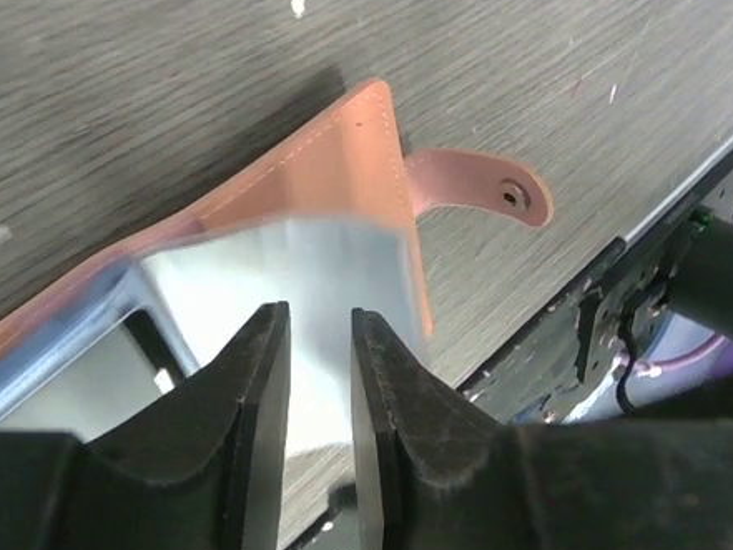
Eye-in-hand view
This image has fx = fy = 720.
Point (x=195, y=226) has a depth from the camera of 15.2 centimeters.
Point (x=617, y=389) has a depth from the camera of 48.6 centimeters.
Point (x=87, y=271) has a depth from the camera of 14.7 centimeters.
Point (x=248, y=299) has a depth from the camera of 17.7 centimeters.
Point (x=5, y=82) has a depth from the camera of 11.9 centimeters.
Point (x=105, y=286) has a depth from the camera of 14.5 centimeters.
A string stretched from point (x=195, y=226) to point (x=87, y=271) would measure 2.4 centimeters.
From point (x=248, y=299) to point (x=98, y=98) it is 6.3 centimeters.
